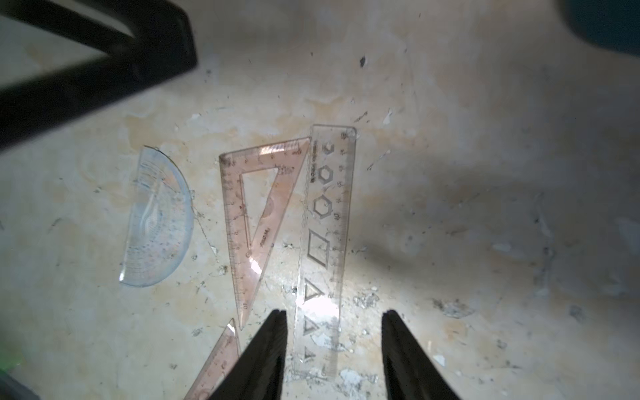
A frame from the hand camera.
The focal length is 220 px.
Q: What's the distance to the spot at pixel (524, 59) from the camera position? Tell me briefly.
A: Close to 13.2 cm.
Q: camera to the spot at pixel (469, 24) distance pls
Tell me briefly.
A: Approximately 13.7 cm.
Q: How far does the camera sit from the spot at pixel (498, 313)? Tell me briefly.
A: 13.7 cm or so.
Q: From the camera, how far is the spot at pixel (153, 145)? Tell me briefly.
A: It's 17.9 cm away.
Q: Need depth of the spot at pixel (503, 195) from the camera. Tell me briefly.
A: About 13.5 cm from the camera.
